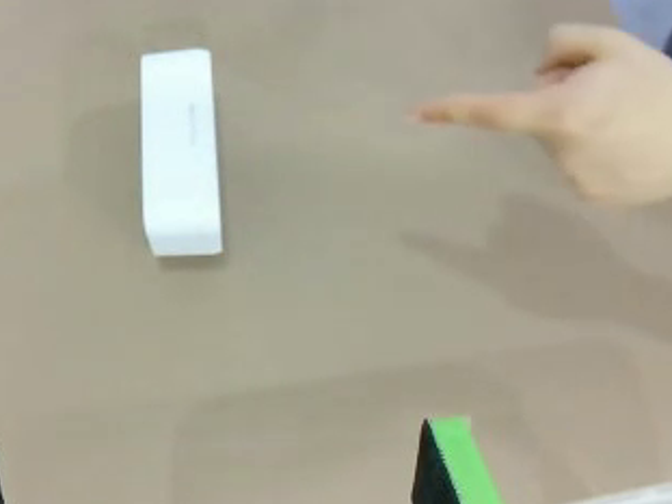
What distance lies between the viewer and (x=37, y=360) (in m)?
0.510

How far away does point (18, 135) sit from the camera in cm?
56.1

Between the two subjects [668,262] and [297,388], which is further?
[668,262]

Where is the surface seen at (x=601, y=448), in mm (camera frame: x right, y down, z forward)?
(191, 138, 530)

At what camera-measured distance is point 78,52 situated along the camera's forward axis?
1.933 feet

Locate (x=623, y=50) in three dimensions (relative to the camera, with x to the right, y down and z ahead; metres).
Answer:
(0.158, -0.105, 0.400)

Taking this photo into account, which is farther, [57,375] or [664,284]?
[664,284]

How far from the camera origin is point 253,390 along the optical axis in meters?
0.520

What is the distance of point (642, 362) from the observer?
553 millimetres

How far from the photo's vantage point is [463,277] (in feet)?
1.837

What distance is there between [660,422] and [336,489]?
24.2 cm

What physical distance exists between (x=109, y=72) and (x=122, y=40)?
0.032m

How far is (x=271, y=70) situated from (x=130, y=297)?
0.677 ft

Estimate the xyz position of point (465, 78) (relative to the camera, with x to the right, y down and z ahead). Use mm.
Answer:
(105, -135, 613)

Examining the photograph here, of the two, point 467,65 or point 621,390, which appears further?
point 467,65

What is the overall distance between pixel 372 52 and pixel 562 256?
8.45 inches

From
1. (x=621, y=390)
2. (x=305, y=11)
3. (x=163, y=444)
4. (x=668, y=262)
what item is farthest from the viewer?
(x=305, y=11)

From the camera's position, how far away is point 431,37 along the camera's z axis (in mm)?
623

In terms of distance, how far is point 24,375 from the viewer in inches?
19.89

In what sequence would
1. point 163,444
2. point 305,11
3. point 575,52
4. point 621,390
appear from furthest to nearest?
point 305,11, point 621,390, point 163,444, point 575,52

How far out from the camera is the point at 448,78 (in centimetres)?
61.2

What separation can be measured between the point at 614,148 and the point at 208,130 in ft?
0.828
